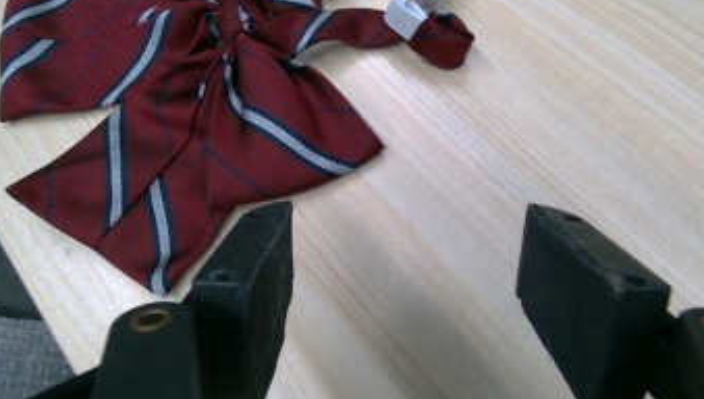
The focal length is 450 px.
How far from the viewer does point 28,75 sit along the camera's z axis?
0.166 metres

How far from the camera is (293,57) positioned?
15.7 centimetres

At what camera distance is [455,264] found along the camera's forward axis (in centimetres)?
13.7

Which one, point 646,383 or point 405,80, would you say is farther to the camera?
point 405,80

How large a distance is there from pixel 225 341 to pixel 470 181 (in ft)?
0.325

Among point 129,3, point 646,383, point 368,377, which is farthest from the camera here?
point 129,3

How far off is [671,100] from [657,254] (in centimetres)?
5.4

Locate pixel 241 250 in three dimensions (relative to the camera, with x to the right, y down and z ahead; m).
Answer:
(-0.019, 0.009, 0.080)

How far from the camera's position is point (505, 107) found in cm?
15.2

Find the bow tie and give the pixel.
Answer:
(181, 98)

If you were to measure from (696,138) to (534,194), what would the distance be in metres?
0.057

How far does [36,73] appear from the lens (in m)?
0.167

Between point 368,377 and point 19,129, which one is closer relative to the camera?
point 368,377

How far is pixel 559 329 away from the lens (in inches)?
3.26

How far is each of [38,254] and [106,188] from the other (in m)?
0.034

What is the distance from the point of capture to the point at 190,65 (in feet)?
0.524

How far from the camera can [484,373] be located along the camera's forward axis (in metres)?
0.127

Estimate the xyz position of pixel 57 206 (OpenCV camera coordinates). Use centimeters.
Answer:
(-9.3, 0.2, 14.3)
